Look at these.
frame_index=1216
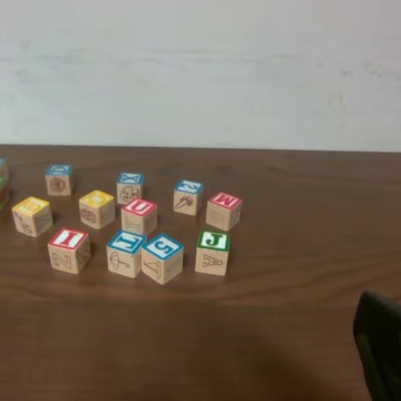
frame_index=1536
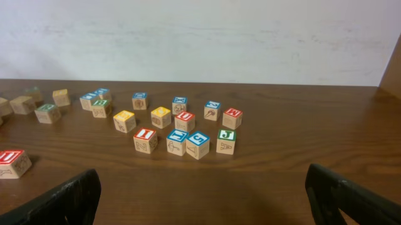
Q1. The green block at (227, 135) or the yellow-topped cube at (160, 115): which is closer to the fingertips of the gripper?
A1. green block

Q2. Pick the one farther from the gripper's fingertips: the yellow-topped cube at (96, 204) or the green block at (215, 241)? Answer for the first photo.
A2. yellow-topped cube

